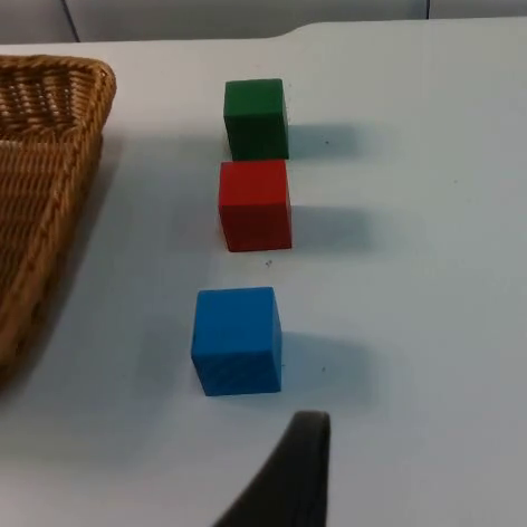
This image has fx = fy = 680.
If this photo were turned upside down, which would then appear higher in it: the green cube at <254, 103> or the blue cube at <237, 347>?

The blue cube.

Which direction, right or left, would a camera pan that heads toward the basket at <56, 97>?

Left.

